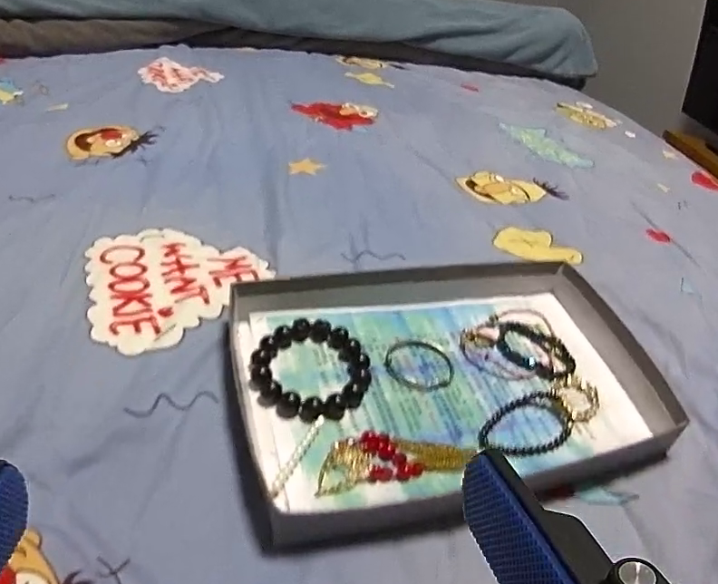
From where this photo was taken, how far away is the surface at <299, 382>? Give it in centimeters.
Maybe 36.4 cm.
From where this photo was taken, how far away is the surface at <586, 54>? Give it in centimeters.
Maybe 125.4 cm.
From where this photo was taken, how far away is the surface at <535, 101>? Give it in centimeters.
Maybe 107.2 cm.
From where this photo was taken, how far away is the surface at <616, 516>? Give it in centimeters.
Maybe 30.6 cm.
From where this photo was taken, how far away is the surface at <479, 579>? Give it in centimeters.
Maybe 26.6 cm.
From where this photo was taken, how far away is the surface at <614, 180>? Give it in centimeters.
Maybe 78.1 cm.
